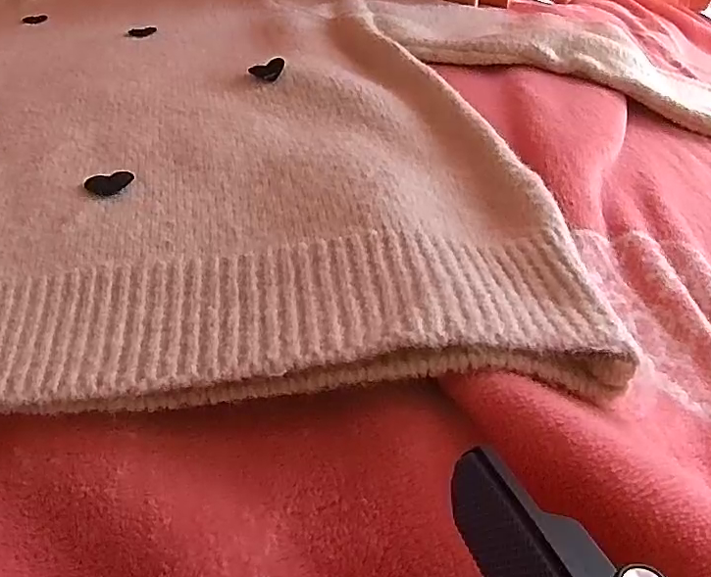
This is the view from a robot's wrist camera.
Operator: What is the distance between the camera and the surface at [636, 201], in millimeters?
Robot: 316 mm
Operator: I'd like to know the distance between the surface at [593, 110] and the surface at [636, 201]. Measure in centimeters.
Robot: 9.3 cm
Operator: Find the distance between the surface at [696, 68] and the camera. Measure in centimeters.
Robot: 54.9 cm
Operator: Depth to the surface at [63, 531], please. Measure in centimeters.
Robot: 13.4 cm
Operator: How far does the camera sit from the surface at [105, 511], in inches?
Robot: 5.5 in
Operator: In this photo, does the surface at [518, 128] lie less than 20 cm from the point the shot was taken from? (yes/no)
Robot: no
